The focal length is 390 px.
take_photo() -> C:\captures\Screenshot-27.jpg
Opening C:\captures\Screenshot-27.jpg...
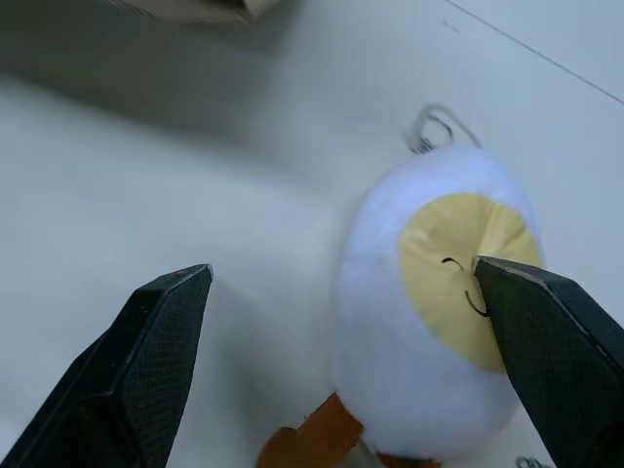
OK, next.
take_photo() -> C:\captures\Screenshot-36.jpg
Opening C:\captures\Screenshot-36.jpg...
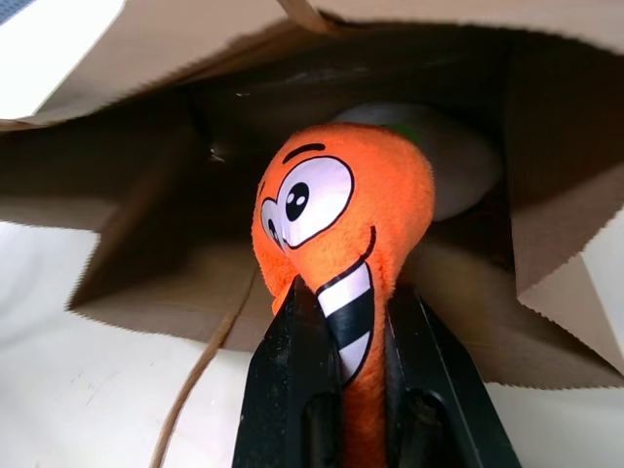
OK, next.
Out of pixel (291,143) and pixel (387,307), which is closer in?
Pixel (387,307).

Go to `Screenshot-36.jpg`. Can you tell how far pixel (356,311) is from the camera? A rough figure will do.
7 centimetres.

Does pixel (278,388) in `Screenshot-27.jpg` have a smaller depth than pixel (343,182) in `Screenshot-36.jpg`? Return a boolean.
False

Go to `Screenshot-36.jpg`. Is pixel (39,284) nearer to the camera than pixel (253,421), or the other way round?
Pixel (253,421).

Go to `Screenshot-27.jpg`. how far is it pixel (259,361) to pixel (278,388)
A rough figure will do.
1 centimetre.

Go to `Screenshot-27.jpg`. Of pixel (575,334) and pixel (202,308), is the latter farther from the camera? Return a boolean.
True

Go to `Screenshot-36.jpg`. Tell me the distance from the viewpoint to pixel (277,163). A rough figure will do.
10 centimetres.

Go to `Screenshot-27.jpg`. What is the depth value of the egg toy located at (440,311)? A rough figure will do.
9 centimetres.

